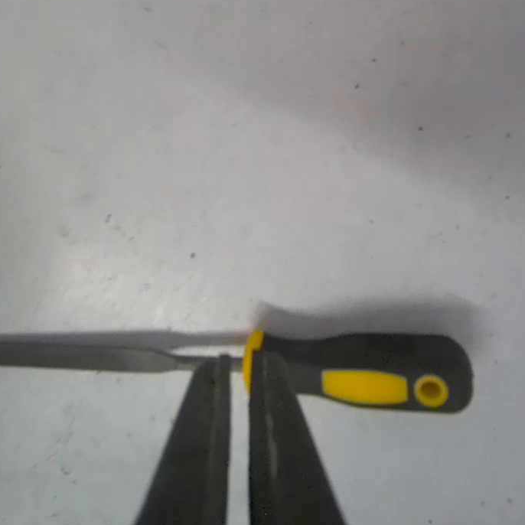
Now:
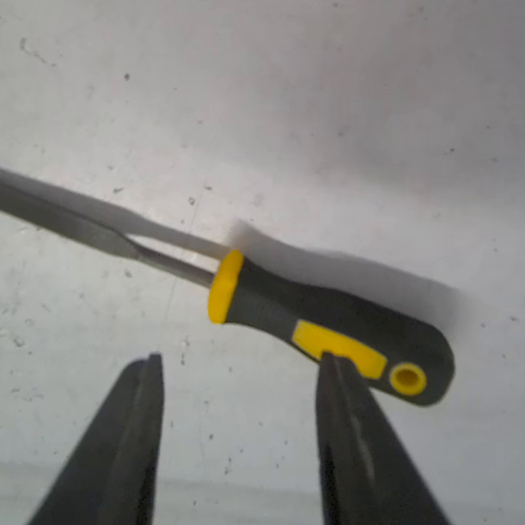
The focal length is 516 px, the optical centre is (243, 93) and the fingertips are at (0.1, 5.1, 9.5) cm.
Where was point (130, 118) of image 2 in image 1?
[191, 289]
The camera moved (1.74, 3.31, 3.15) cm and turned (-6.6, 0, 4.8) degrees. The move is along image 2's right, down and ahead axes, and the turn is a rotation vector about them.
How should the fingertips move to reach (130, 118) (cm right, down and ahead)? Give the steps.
In image 1: (191, 289)
Lens distortion: small, but non-square pixels can throw off triangulation
Depth ≈ 13.5 cm
Right of the camera = (x − centre x) × depth / focal length = (130 − 243) × 13.5 / 516 = -3.0 cm
Down from the camera = (y − centre y) × depth / focal length = (118 − 93) × 13.5 / 516 = 0.7 cm
From the fingertips = (right, down, depth) − fingertips = (-3.0, 0.7, 13.5) − (0.1, 5.1, 9.5) = (-3.1, -4.4, 4.0) cm
Would closing now pinch that exact spot? no
